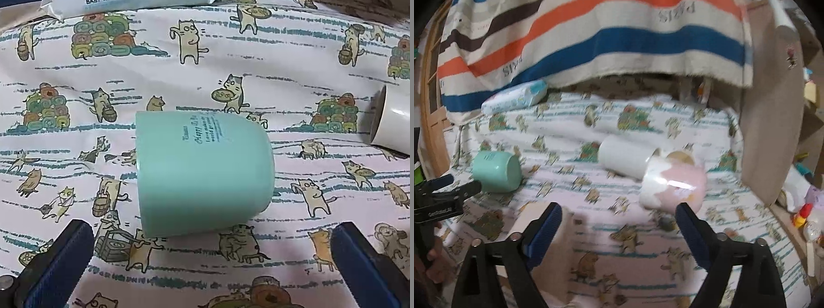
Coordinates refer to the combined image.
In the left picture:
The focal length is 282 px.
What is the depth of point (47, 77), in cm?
30.2
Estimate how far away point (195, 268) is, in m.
0.181
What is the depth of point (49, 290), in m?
0.067
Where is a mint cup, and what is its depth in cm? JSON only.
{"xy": [202, 174], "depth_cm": 16.6}
